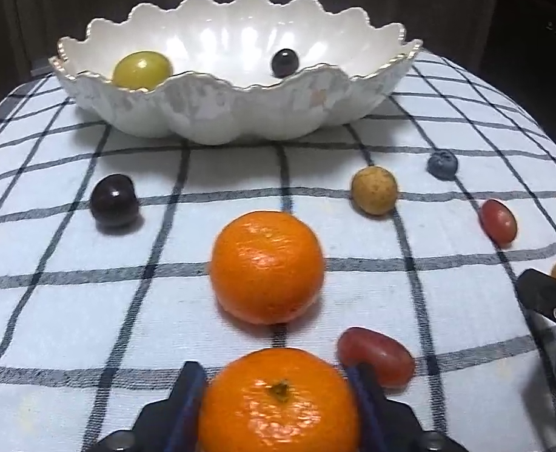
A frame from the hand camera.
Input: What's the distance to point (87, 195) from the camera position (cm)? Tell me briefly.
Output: From the viewpoint of this photo, point (87, 195) is 20.1 cm away.
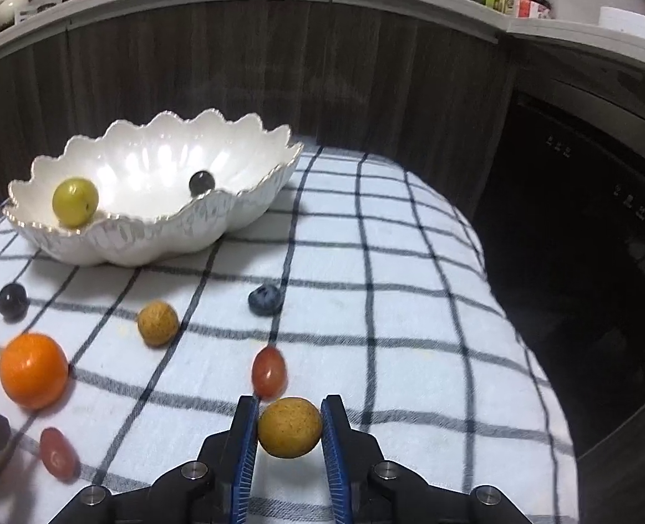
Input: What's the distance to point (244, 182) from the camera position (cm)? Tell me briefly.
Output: From the viewpoint of this photo, point (244, 182) is 35.0 cm away.
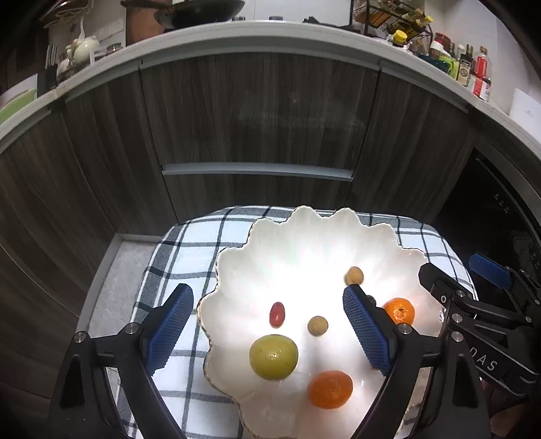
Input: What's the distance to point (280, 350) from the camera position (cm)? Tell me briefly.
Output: From the viewpoint of this photo, point (280, 350) is 16.6 cm away.
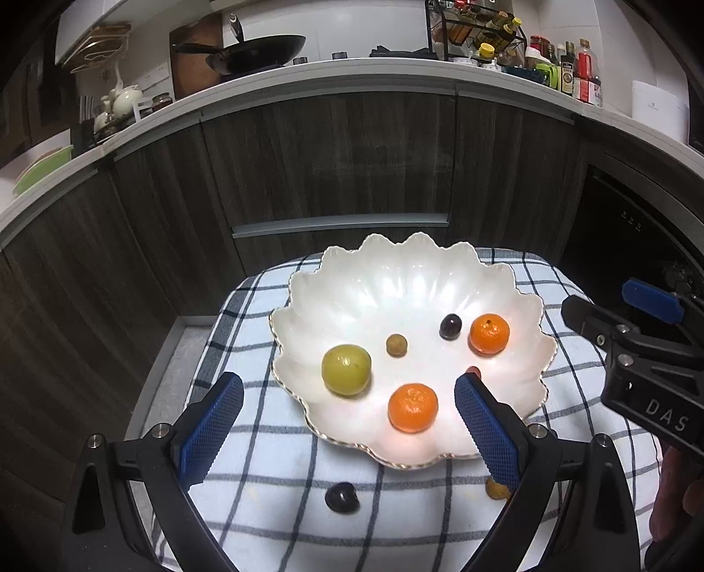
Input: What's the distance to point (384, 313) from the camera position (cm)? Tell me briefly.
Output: From the viewpoint of this photo, point (384, 313) is 33.4 cm away.
